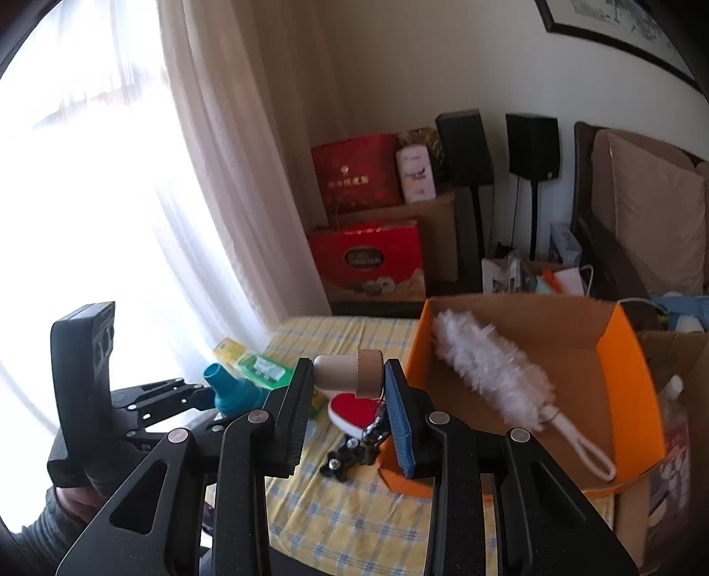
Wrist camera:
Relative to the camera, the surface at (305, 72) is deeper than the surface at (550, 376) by 0.341m.
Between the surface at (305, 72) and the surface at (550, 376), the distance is 0.968m.
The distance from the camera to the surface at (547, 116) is 0.574m.
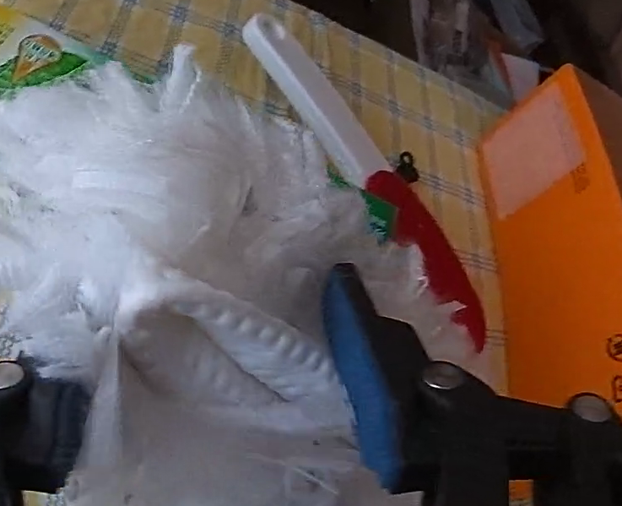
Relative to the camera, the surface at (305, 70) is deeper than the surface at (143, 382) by 0.147m.
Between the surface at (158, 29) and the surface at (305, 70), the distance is 0.081m.
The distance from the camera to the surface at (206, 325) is 0.095m.
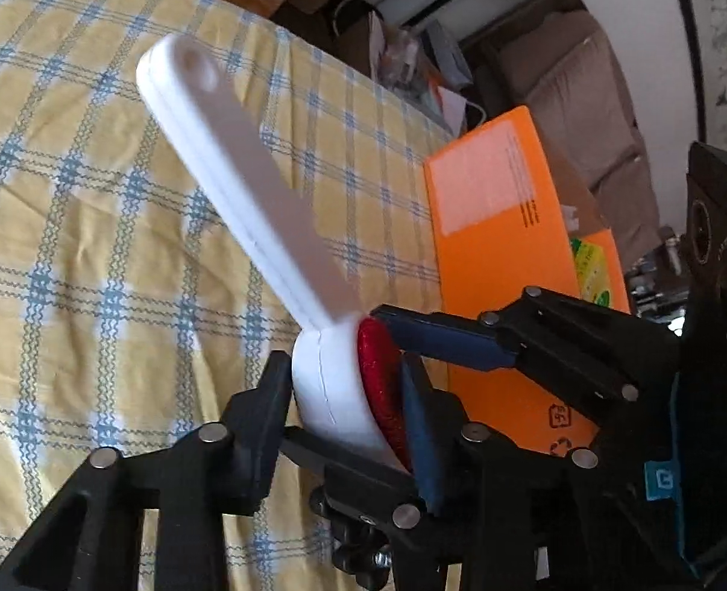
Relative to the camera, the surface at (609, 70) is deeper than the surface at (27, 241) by 0.664m.
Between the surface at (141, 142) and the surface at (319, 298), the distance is 0.101m.
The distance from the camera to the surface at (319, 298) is 0.110m.
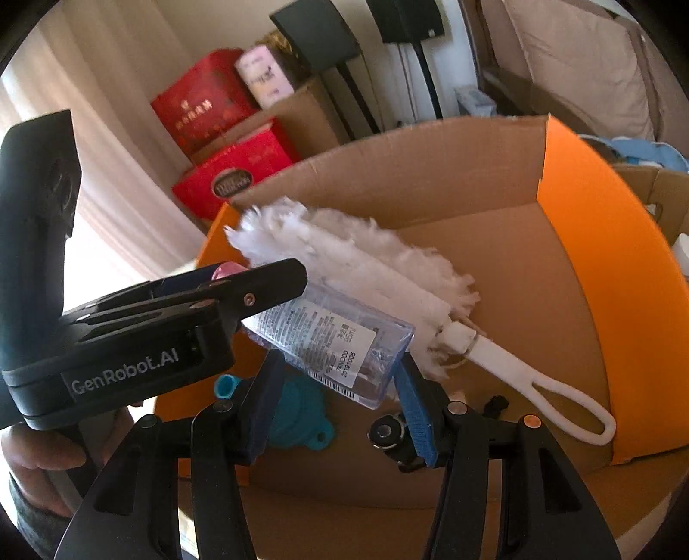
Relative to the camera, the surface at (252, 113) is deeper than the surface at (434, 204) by 0.301m.
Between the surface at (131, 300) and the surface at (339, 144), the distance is 0.624m.
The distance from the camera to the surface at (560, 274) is 0.153m.
